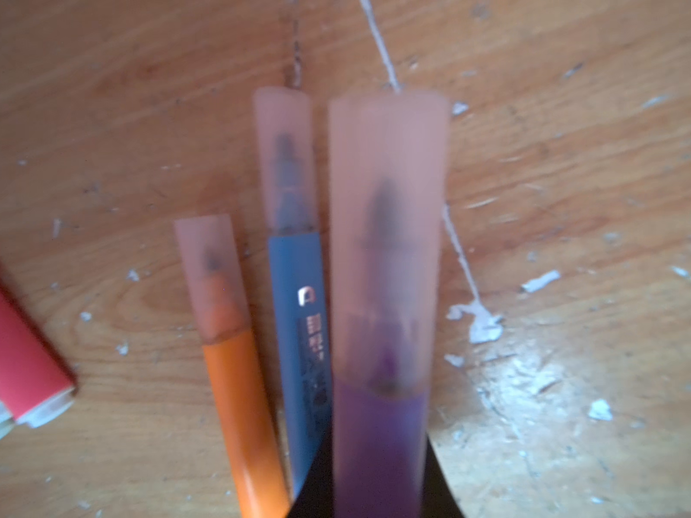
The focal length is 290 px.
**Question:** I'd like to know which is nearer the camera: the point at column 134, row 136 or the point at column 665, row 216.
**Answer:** the point at column 665, row 216

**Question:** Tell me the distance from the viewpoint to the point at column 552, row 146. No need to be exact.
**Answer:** 0.08 meters

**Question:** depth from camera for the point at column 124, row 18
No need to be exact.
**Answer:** 0.09 meters

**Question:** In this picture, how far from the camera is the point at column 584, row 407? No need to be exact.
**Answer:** 0.09 meters

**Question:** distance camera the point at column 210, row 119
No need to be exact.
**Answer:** 0.09 meters

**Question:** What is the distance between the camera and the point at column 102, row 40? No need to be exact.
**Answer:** 0.10 meters

